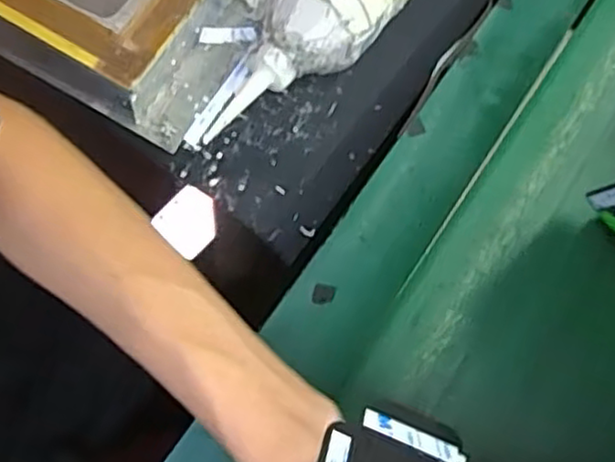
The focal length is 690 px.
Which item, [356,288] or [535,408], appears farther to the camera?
[535,408]

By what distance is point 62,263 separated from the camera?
1.100ft

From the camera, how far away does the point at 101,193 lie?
1.158 ft

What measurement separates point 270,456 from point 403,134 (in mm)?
229

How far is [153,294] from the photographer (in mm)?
328

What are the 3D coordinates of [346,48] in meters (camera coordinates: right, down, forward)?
(0.025, -0.116, 0.433)

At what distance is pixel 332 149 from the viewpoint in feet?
1.520

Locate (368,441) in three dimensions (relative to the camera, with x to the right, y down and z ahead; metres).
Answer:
(0.027, 0.094, 0.319)

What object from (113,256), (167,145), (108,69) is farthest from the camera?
(167,145)

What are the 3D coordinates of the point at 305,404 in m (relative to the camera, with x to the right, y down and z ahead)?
(-0.001, 0.079, 0.320)

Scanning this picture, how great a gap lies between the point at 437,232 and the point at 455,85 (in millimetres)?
104

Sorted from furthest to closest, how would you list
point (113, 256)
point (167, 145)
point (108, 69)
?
point (167, 145), point (108, 69), point (113, 256)

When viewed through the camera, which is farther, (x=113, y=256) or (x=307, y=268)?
(x=307, y=268)

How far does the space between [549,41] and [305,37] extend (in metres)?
0.174

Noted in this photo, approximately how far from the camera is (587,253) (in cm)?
45.2

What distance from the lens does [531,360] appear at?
1.527 ft

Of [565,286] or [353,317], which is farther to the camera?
[565,286]

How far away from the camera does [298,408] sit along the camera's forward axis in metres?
0.316

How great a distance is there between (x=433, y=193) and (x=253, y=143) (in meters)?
0.121

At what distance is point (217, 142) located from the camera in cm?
45.0

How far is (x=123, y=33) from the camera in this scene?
0.398 metres

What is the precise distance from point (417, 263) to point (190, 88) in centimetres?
18.7

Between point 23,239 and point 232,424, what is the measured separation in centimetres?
14.2
